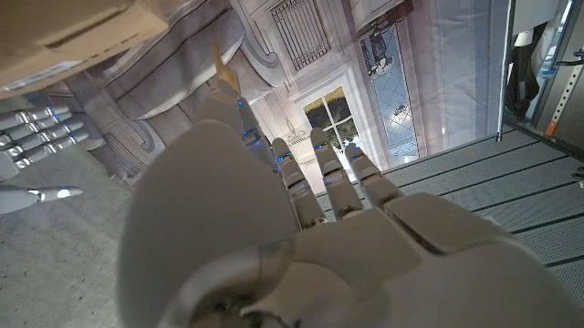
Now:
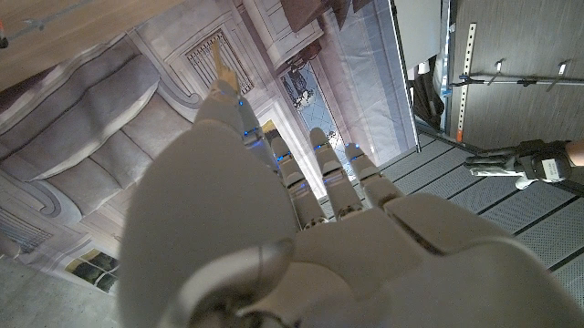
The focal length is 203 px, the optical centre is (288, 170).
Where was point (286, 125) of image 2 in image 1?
[356, 94]
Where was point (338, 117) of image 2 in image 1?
[413, 90]
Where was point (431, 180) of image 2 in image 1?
[497, 176]
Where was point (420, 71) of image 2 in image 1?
[517, 43]
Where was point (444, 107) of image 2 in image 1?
[540, 90]
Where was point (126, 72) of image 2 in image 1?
[217, 26]
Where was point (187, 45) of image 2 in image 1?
[273, 0]
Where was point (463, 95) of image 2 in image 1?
[572, 77]
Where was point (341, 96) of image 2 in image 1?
[423, 66]
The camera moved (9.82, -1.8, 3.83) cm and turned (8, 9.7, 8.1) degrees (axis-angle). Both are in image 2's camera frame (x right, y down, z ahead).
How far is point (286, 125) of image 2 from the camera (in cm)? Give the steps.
Match in image 1: (356, 94)
Lens distortion: small, but non-square pixels can throw off triangulation
Depth by eye ≈ 81.8 cm
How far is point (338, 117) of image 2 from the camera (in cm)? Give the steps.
Match in image 1: (413, 90)
Lens distortion: small, but non-square pixels can throw off triangulation
Depth by eye ≈ 87.1 cm
